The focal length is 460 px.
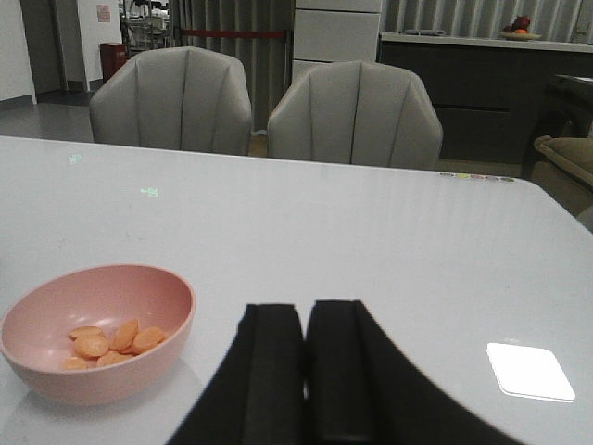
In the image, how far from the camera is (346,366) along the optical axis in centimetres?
9.4

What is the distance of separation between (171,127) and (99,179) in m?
0.671

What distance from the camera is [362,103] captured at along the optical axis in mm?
1290

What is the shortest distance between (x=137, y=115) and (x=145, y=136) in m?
0.066

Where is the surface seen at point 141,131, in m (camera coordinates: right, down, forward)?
(-0.461, -0.243, 1.382)

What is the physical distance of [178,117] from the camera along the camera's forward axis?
4.574 feet

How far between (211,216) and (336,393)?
1.871ft

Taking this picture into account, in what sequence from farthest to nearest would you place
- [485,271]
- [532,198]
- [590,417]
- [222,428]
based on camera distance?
[532,198]
[485,271]
[590,417]
[222,428]

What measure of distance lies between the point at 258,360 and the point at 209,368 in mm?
298

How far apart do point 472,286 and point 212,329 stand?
0.285 m

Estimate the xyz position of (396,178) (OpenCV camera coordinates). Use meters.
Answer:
(0.187, -0.061, 0.835)

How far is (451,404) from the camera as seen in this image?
0.249 ft

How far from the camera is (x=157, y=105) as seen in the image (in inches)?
54.13

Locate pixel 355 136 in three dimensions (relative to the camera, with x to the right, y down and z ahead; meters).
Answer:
(0.176, -0.215, 1.306)

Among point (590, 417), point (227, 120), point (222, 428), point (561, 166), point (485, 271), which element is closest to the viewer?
point (222, 428)

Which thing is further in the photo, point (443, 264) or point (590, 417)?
point (443, 264)

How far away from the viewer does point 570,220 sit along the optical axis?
69.2cm

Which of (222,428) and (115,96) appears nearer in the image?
(222,428)

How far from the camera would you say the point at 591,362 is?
39.9 cm

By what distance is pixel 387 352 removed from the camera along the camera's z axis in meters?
0.092

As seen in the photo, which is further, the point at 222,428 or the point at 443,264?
the point at 443,264

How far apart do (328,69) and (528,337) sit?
3.337ft

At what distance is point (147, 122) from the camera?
4.527ft
